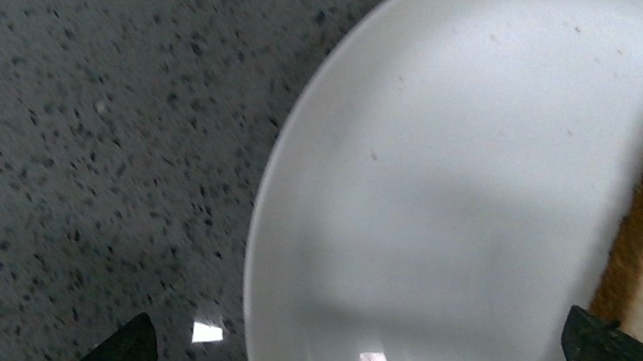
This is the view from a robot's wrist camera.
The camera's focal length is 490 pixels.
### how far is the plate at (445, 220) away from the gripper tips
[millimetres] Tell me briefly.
Looks like 50 mm.

